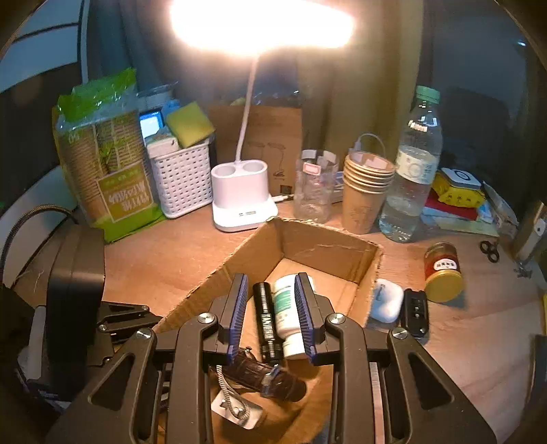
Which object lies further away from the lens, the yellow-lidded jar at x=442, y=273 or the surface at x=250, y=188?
the surface at x=250, y=188
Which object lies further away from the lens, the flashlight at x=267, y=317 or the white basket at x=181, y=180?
the white basket
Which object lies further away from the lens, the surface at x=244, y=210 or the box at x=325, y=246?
the surface at x=244, y=210
